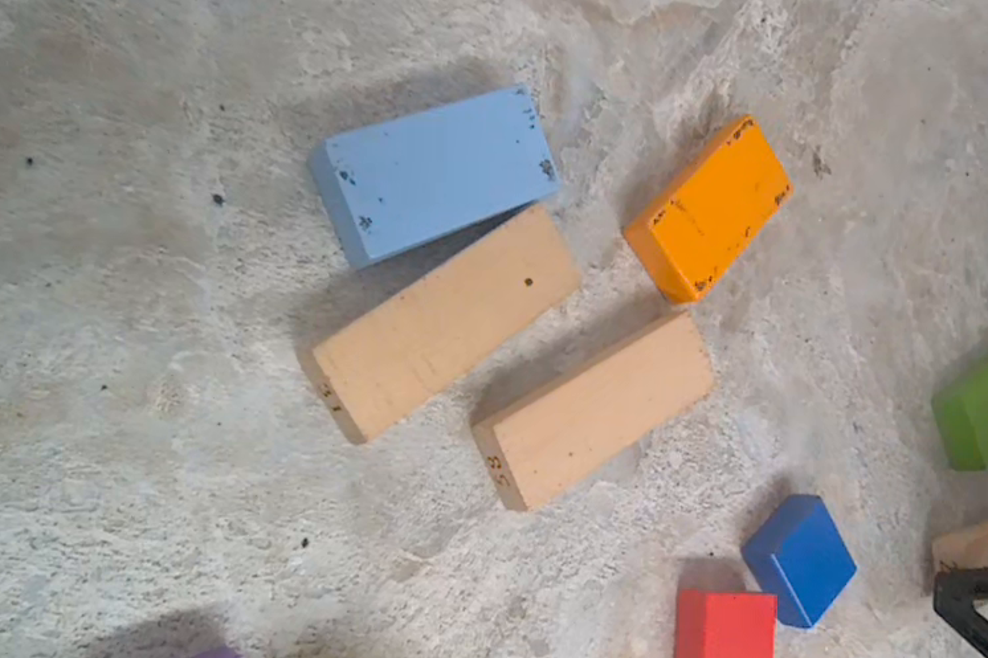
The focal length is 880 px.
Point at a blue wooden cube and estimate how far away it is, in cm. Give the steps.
Location: (803, 559)
Opposite edges: (774, 511), (828, 610)
Apparent span = √((828 - 774)² + (610 - 511)²) = 113 px
Physical span ≈ 3.5 cm
Depth = focal length · physical span / apparent span = 880 · 3.5 / 113 = 27.3 cm
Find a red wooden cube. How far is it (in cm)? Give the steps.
Location: (723, 645)
Opposite edges: (676, 643), (774, 648)
Apparent span = √((774 - 676)² + (648 - 643)²) = 98 px
Physical span ≈ 3.2 cm
Depth = focal length · physical span / apparent span = 880 · 3.2 / 98 = 28.7 cm
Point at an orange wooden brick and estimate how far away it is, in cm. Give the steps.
Location: (710, 208)
Opposite edges: (677, 177), (749, 245)
Apparent span = √((749 - 677)² + (245 - 177)²) = 99 px
Physical span ≈ 3.1 cm
Depth = focal length · physical span / apparent span = 880 · 3.1 / 99 = 27.6 cm
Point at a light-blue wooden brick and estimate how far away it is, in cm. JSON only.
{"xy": [439, 175], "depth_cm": 22.8}
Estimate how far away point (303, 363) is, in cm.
22.2
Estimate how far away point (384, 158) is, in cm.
22.0
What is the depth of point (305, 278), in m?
0.223
